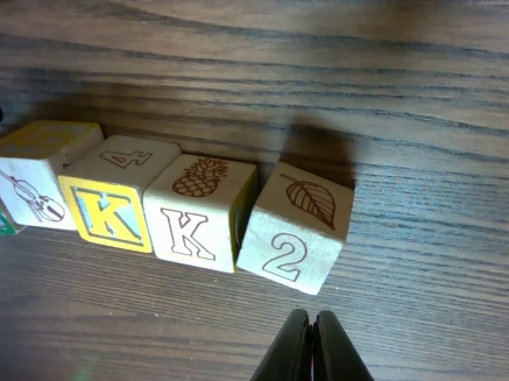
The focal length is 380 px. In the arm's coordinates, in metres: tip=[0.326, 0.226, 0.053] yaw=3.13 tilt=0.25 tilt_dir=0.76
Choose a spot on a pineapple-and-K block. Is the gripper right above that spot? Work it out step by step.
Pineapple-and-K block: pixel (200, 195)
Where the gripper would land: (326, 252)
Gap right in the image ≈ -0.042 m
Gap up in the image ≈ 0.012 m
Image right, in the arm's axes = (cos(yaw), sin(yaw)) = (cos(3.13), sin(3.13)) = (-1.000, 0.012)
Image up, in the arm's axes = (-sin(yaw), cos(yaw)) = (-0.012, -1.000)
Move = gap right × image right + gap up × image up = -0.042 × (-1.000, 0.012) + 0.012 × (-0.012, -1.000) = (0.042, -0.013) m
Goal = tip + move = (0.326, 0.226) + (0.042, -0.013) = (0.368, 0.213) m
Distance to move = √(0.042² + (-0.013)²) = 0.044 m
Lined up (within 0.02 m)? 0.044 ≥ 0.02, so no
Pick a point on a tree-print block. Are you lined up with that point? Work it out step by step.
Tree-print block: pixel (298, 221)
Where the gripper would land: (326, 252)
Gap right in the image ≈ -0.009 m
Gap up in the image ≈ 0.009 m
Image right, in the arm's axes = (cos(yaw), sin(yaw)) = (cos(3.13), sin(3.13)) = (-1.000, 0.012)
Image up, in the arm's axes = (-sin(yaw), cos(yaw)) = (-0.012, -1.000)
Move = gap right × image right + gap up × image up = -0.009 × (-1.000, 0.012) + 0.009 × (-0.012, -1.000) = (0.009, -0.009) m
Goal = tip + move = (0.326, 0.226) + (0.009, -0.009) = (0.335, 0.217) m
Distance to move = √(0.009² + (-0.009)²) = 0.013 m
Lined up (within 0.02 m)? 0.013 < 0.02, so yes
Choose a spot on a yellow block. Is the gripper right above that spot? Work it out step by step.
Yellow block: pixel (105, 205)
Where the gripper would land: (326, 252)
Gap right in the image ≈ -0.076 m
Gap up in the image ≈ 0.006 m
Image right, in the arm's axes = (cos(yaw), sin(yaw)) = (cos(3.13), sin(3.13)) = (-1.000, 0.012)
Image up, in the arm's axes = (-sin(yaw), cos(yaw)) = (-0.012, -1.000)
Move = gap right × image right + gap up × image up = -0.076 × (-1.000, 0.012) + 0.006 × (-0.012, -1.000) = (0.076, -0.007) m
Goal = tip + move = (0.326, 0.226) + (0.076, -0.007) = (0.402, 0.219) m
Distance to move = √(0.076² + (-0.007)²) = 0.076 m
Lined up (within 0.02 m)? 0.076 ≥ 0.02, so no
